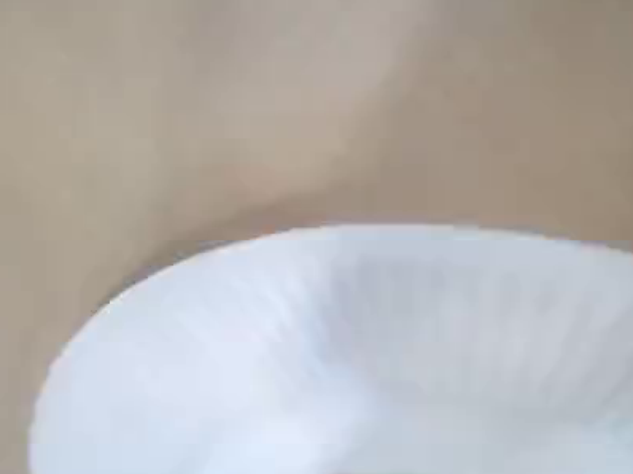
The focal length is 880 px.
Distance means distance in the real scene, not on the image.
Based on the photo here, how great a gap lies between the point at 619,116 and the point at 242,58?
5.3cm

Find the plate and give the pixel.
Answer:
[269,323]

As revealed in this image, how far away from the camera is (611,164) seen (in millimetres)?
106

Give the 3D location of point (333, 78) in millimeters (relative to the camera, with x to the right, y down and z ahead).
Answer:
(2, -22, 117)

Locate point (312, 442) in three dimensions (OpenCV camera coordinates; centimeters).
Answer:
(-0.1, 3.5, 14.5)

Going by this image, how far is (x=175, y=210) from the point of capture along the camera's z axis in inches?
5.49

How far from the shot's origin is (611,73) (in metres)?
0.101

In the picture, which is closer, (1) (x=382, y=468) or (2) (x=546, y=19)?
(2) (x=546, y=19)

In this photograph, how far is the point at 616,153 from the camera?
0.346ft

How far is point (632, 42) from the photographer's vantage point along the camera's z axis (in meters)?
0.099

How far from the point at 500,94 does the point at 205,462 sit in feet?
0.290

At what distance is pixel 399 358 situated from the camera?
129 millimetres

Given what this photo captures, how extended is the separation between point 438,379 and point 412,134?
3.7cm

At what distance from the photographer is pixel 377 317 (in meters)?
0.128

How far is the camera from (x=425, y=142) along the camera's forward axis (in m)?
0.116
